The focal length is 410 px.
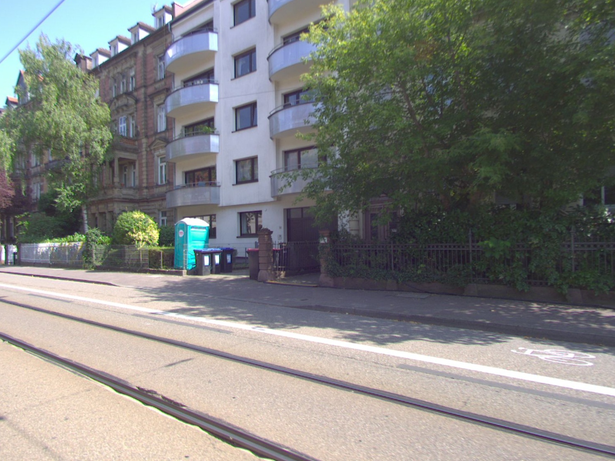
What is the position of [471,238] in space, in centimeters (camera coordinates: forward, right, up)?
(999, 384, -19)

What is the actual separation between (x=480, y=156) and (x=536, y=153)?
3.41ft

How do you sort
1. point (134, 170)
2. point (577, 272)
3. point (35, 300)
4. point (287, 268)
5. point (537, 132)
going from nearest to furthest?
1. point (577, 272)
2. point (537, 132)
3. point (35, 300)
4. point (287, 268)
5. point (134, 170)

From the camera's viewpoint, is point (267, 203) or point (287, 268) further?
point (267, 203)

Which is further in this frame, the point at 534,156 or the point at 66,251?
the point at 66,251

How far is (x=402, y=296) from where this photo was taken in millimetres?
10054

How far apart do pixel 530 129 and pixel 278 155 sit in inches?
498

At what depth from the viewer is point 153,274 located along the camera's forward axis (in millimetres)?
17690

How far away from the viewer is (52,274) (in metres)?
19.4

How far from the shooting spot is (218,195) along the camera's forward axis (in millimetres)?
23185

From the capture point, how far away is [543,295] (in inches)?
357

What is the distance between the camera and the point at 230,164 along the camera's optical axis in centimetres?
2280

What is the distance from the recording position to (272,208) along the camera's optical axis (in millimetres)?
21255

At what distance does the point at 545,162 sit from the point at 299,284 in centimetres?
734

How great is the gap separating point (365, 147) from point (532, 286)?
206 inches

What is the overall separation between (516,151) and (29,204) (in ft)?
140

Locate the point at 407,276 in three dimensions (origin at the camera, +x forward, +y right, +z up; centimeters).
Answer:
(1084, 256, -117)

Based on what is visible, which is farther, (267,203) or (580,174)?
(267,203)

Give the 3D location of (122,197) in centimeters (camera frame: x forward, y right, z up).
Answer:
(2784, -1291, 221)

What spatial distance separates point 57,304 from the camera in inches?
381

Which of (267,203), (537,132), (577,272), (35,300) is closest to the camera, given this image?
(577,272)

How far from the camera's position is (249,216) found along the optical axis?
25.1m

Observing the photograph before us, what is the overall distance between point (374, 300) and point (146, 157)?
23884mm
